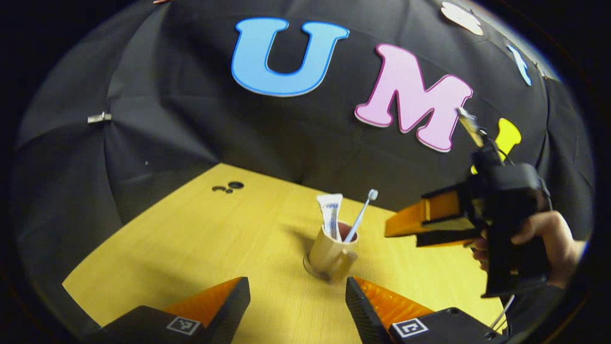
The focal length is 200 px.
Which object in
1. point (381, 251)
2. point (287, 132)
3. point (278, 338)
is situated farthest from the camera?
point (287, 132)

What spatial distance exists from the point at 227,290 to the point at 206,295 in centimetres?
1.7

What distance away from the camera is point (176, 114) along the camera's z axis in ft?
1.853

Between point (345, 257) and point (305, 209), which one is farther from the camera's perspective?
point (305, 209)

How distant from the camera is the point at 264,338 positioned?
174 millimetres

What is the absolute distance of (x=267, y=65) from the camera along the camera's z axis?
1.661 ft

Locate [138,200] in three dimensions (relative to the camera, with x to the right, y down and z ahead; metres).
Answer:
(-0.577, 0.089, 0.488)

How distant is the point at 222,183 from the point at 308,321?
485 millimetres

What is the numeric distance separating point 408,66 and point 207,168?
805 millimetres

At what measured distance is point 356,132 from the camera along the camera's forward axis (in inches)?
22.76

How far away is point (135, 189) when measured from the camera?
498 millimetres

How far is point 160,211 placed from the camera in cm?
36.1

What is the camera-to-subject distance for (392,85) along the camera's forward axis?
49.0 centimetres

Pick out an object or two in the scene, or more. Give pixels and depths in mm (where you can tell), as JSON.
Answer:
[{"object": "pale blue toothbrush", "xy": [360, 213]}, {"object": "black cloth wall", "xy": [277, 135], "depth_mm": 623}, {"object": "tan cup", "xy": [330, 256], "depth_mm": 314}, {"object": "yellow table", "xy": [197, 251], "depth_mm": 300}, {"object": "white toothpaste tube", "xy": [330, 213], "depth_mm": 329}, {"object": "coaster", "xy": [310, 269], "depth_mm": 338}]

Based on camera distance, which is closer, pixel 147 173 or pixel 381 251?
pixel 381 251

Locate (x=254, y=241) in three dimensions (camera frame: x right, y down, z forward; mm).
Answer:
(-106, 163, 374)

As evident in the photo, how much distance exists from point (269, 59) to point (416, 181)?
2.147 ft

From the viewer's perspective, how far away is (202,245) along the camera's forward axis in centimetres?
31.7
